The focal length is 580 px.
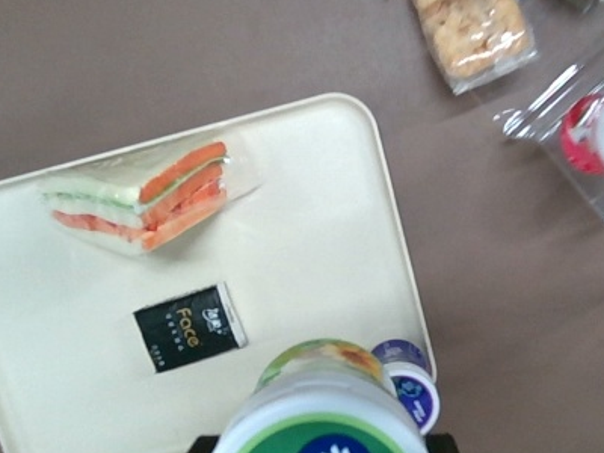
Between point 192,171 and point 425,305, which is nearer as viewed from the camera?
point 192,171

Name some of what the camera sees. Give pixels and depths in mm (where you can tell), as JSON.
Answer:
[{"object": "blue-lidded bottle", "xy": [403, 385]}, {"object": "black packet", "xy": [189, 326], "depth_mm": 470}, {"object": "sandwich", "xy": [148, 195], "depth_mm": 398}]

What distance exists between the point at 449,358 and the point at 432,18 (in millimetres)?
270

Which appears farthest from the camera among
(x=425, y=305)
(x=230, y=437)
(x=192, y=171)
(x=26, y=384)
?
(x=26, y=384)

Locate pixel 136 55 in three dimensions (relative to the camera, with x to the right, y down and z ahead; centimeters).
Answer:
(-12.9, -13.5, 48.5)

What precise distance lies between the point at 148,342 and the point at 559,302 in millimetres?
337

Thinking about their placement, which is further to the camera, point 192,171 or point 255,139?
point 255,139

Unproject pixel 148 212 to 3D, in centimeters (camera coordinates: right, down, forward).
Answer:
(-9.9, -0.9, 39.6)

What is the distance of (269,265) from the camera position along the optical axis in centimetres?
48.7

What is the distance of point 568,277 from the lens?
0.46 m

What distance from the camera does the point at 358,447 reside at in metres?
0.12

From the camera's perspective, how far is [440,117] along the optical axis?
18.06 inches

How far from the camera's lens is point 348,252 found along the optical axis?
1.568 ft

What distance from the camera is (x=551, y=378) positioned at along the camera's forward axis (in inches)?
18.43

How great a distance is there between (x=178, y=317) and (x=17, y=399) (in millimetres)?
180

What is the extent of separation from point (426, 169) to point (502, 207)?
6.9 centimetres

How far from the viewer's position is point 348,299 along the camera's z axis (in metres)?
0.48

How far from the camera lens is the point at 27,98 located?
500mm
